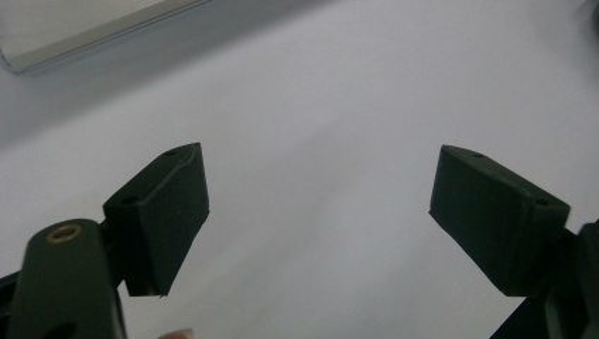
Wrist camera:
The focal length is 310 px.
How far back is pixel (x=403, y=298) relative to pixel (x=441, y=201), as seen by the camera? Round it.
3 inches

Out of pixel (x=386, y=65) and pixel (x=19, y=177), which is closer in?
Pixel (x=19, y=177)

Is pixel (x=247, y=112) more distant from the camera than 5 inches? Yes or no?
Yes

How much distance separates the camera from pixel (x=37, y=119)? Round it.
7 inches

